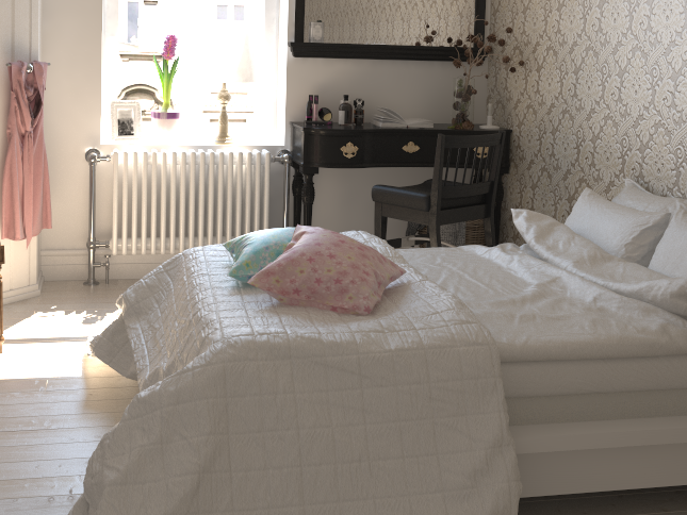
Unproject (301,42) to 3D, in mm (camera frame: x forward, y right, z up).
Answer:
(4811, -215, 1121)

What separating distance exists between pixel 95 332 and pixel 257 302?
1.57 metres

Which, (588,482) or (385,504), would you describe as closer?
(385,504)

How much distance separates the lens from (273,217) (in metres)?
4.99

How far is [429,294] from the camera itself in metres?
2.67

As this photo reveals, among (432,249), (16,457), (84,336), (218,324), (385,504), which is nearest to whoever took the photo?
(385,504)

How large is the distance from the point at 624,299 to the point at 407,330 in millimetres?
717

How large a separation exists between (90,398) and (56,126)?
185 cm

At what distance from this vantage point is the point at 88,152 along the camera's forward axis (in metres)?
4.68

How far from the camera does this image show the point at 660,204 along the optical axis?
132 inches

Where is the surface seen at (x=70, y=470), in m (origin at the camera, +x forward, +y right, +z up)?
(2.74, -0.77, -0.60)

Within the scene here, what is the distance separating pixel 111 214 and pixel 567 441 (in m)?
3.00

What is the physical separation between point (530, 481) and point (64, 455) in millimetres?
1331

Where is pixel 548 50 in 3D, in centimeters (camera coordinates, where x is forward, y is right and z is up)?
(441, 97, 98)

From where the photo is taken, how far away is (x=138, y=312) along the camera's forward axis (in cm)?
321

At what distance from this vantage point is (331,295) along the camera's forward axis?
2.58 metres

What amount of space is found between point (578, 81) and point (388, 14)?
121 cm

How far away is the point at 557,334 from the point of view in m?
2.54

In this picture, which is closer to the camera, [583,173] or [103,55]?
[583,173]

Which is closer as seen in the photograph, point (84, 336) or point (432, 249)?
point (432, 249)

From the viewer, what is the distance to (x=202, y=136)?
507cm

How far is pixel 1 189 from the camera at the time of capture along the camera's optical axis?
421 cm

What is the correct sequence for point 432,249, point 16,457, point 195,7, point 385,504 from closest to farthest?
1. point 385,504
2. point 16,457
3. point 432,249
4. point 195,7
